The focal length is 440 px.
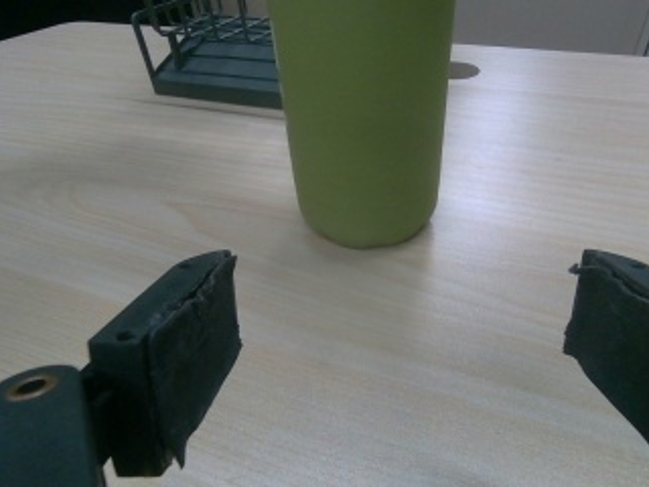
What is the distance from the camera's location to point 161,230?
234mm

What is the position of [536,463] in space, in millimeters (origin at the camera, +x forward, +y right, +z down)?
(126, 63, 66)

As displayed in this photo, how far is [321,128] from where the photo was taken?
0.561 feet

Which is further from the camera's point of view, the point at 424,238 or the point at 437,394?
the point at 424,238

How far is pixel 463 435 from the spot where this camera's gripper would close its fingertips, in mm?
64

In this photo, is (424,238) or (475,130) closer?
(424,238)

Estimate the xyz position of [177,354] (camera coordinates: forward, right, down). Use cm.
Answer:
(7.3, -2.3, 1.8)

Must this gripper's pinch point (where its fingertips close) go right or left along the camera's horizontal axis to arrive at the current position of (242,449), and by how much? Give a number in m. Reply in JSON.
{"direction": "left", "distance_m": 0.044}

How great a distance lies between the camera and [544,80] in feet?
1.182

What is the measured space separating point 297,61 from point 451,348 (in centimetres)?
11.9

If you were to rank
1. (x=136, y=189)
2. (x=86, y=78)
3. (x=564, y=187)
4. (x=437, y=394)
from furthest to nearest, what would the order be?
(x=86, y=78), (x=136, y=189), (x=564, y=187), (x=437, y=394)

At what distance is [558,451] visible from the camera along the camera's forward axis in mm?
127

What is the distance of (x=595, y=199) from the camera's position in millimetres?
223

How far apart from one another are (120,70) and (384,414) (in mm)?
445

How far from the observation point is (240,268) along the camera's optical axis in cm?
20.5

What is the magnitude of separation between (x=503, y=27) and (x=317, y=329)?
1548mm

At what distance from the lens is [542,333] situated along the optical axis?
16.1 cm

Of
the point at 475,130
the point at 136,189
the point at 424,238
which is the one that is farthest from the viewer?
the point at 475,130

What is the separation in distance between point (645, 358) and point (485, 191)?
0.176 metres

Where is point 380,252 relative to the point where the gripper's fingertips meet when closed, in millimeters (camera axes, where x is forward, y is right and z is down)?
(93, 8, -2)

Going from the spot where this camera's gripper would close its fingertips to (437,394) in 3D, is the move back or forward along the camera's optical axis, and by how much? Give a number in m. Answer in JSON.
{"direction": "forward", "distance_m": 0.035}

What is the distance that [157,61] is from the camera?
0.468m

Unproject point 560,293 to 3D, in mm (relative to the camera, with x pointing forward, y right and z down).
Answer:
(175, 99, 21)

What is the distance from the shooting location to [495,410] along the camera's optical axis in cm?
14.0

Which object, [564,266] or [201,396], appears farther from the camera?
[564,266]

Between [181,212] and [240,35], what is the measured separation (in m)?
0.226

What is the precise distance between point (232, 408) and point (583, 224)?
0.181 meters
